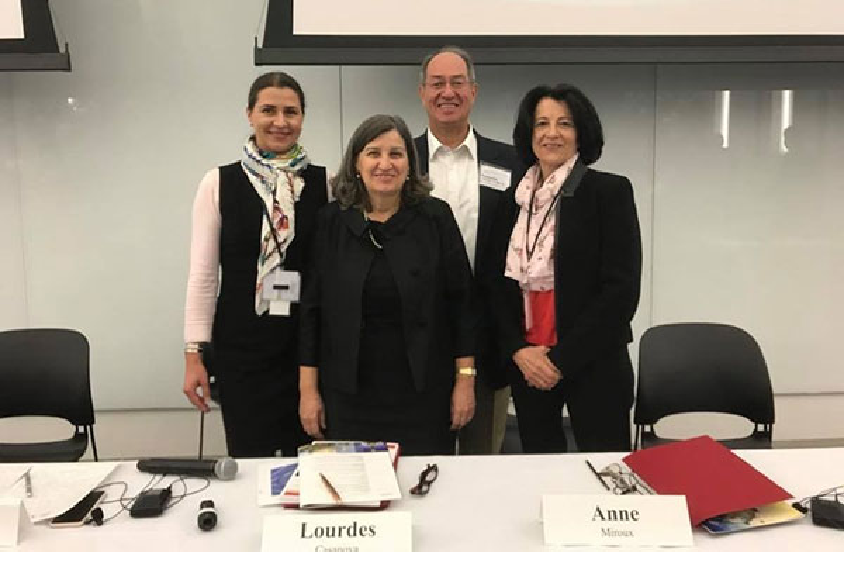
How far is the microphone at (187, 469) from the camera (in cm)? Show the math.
Edges: (137, 468), (238, 468)
Real size across the view ≈ 21.2 cm
Apparent size = 238 - 137 = 101 px
Focal length ≈ 710 px
Depth = focal length × real size / apparent size = 710 × 21.2 / 101 = 149.0 cm
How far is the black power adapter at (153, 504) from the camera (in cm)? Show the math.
Edges: (131, 505), (170, 501)
Real size across the view ≈ 7.3 cm
Apparent size = √((170 - 131)² + (505 - 501)²) = 39 px
Depth = focal length × real size / apparent size = 710 × 7.3 / 39 = 132.9 cm
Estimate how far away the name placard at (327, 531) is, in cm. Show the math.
Edges: (261, 531), (412, 531)
Real size across the view ≈ 24.6 cm
Apparent size = 412 - 261 = 151 px
Depth = focal length × real size / apparent size = 710 × 24.6 / 151 = 115.7 cm
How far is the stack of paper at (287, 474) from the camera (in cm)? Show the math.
Edges: (261, 471), (395, 470)
Real size across the view ≈ 25.6 cm
Apparent size = √((395 - 261)² + (471 - 470)²) = 134 px
Depth = focal length × real size / apparent size = 710 × 25.6 / 134 = 135.6 cm
